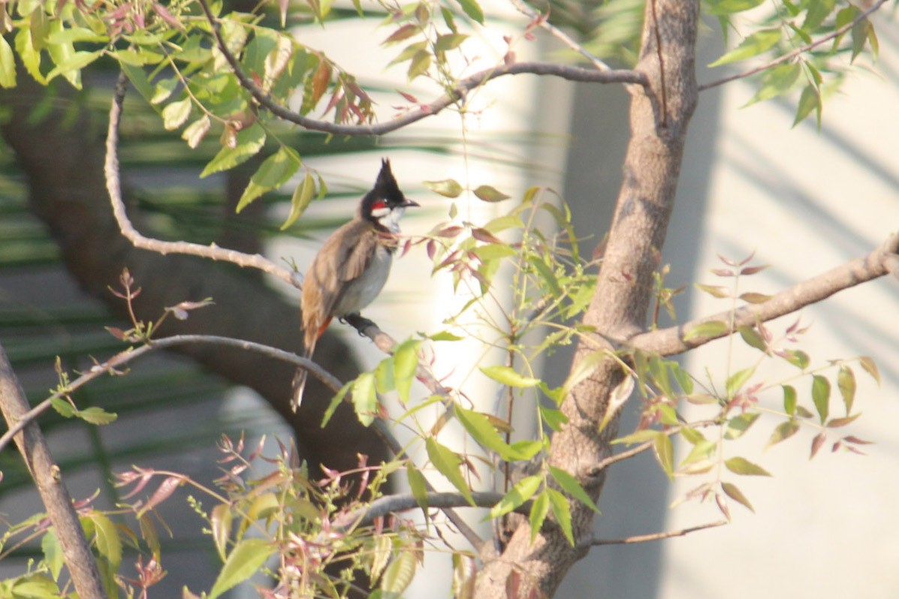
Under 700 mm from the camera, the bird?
no
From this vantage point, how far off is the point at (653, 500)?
1224 mm
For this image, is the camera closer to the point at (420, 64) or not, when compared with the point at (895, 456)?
yes
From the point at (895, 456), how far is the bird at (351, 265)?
459 mm
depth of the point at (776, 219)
1163 mm
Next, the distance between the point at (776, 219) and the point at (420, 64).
583 mm
